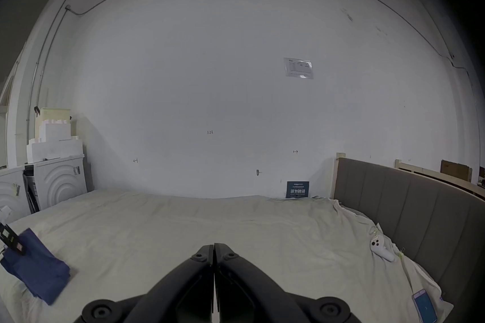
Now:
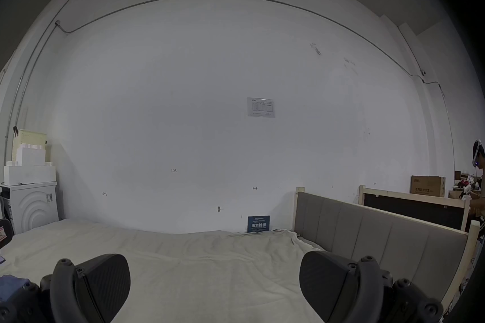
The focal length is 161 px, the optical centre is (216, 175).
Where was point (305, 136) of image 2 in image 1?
[344, 100]
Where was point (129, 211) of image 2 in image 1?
[162, 177]
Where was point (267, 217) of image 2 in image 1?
[307, 183]
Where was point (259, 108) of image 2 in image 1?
[297, 68]
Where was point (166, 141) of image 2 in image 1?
[201, 102]
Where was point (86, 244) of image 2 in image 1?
[118, 212]
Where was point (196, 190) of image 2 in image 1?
[234, 152]
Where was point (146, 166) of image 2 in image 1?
[180, 129]
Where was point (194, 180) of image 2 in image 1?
[232, 141]
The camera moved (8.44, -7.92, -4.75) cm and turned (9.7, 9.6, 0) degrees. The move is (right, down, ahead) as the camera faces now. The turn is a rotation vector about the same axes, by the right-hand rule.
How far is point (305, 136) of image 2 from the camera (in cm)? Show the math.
Same point in image 1: (344, 100)
Lens distortion: too large to triangulate
Depth ≈ 119.0 cm
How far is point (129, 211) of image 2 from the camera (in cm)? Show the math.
Same point in image 1: (162, 177)
Lens distortion: too large to triangulate
Depth ≈ 116.5 cm
